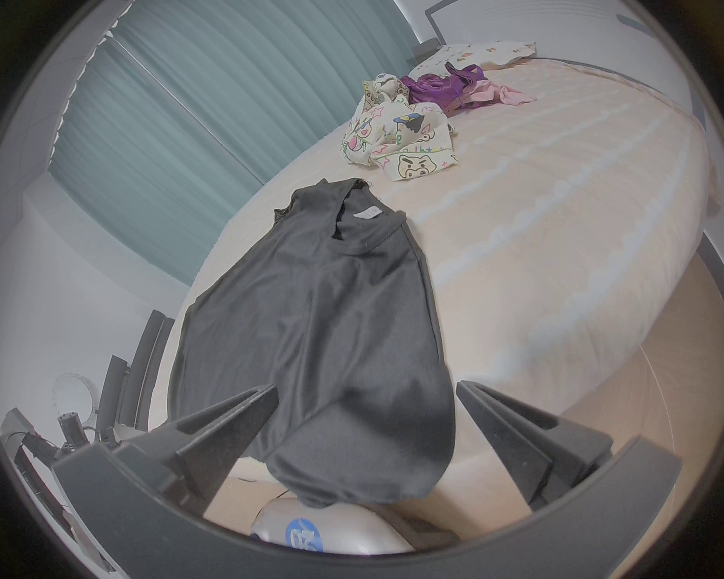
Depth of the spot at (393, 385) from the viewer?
11.6 cm
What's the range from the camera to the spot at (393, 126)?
22.2 cm
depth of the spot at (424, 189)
21.4 cm
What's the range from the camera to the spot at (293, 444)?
12.5 cm
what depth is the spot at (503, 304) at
10.9 cm
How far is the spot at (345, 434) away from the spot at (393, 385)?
4.7 cm
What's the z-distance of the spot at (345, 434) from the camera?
11.2 cm
